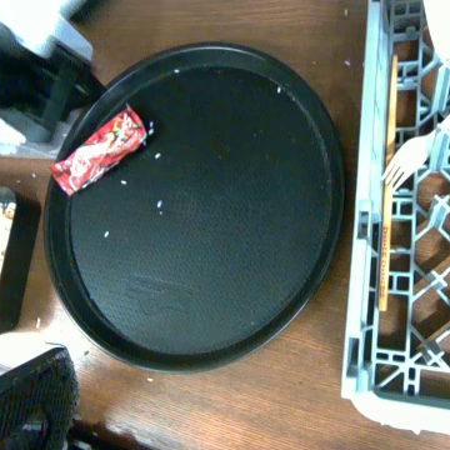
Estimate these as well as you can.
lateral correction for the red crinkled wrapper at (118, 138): Left
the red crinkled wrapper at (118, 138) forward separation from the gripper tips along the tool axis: 40.0 cm
